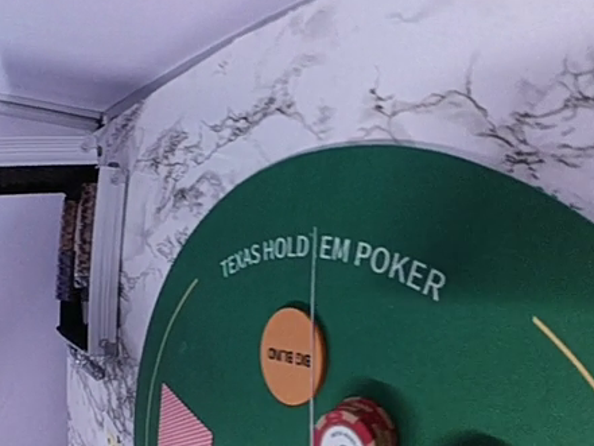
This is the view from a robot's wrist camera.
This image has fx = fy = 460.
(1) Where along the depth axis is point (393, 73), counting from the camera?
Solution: ~19.9 cm.
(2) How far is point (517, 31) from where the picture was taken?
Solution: ~15.1 cm.
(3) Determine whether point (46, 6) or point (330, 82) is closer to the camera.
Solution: Point (330, 82).
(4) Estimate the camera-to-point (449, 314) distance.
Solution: ~16.0 cm.
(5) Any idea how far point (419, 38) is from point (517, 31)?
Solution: ~4.9 cm.
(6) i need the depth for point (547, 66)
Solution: ~14.1 cm.
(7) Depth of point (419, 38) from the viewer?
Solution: ~19.0 cm.
